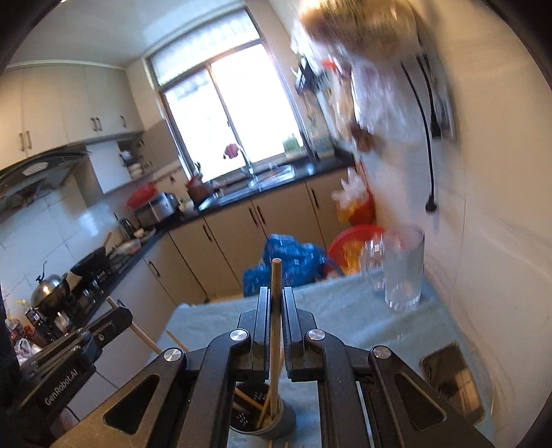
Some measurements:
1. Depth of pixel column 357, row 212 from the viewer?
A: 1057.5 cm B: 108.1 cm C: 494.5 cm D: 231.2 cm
B
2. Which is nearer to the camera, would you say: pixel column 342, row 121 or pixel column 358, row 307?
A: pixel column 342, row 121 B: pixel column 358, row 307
B
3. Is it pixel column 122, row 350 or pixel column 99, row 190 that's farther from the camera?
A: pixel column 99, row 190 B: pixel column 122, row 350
A
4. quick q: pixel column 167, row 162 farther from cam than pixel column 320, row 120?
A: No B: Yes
B
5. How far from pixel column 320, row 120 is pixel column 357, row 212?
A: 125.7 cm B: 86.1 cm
B
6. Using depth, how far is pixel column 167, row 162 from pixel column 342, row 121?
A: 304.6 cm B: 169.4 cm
B
